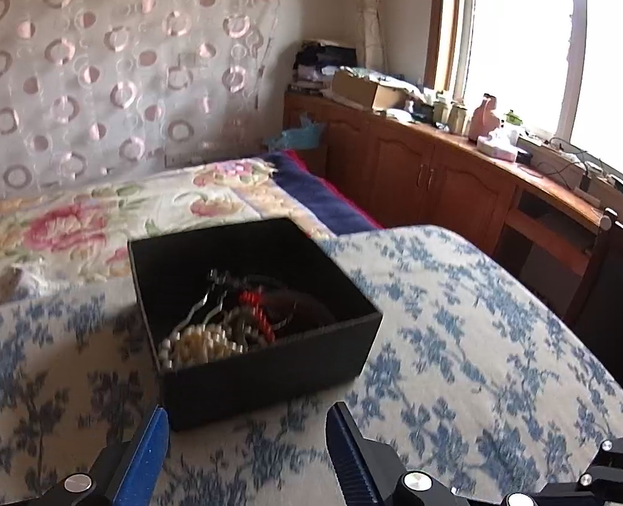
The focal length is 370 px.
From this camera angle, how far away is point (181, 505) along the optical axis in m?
0.139

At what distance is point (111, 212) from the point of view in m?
0.991

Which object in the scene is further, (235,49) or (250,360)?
(235,49)

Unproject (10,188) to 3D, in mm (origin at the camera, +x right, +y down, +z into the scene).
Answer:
(-1529, -428, 1433)

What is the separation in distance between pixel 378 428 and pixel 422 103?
5.989 feet

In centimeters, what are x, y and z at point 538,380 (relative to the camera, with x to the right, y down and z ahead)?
(20.0, 9.5, 25.8)

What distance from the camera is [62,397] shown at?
0.175 m

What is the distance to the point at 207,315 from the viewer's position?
0.815ft

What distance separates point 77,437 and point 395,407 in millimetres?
197

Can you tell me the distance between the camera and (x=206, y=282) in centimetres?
26.9

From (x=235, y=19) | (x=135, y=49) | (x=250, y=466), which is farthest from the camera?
(x=235, y=19)

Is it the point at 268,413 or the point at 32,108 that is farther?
the point at 32,108

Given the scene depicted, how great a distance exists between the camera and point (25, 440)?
0.143m

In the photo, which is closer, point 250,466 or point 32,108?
point 250,466

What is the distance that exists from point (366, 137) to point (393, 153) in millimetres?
184

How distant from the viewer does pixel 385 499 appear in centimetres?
6.4

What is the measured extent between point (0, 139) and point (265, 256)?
1.893m

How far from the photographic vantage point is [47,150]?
1.492 meters

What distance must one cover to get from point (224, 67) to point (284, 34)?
44.3 cm

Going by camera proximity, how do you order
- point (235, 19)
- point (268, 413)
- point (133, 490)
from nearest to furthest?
point (133, 490), point (268, 413), point (235, 19)

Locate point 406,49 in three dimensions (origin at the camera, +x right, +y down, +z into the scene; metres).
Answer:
(0.581, -1.179, 1.832)

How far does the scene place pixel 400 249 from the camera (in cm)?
39.7

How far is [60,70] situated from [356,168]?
1.571 metres
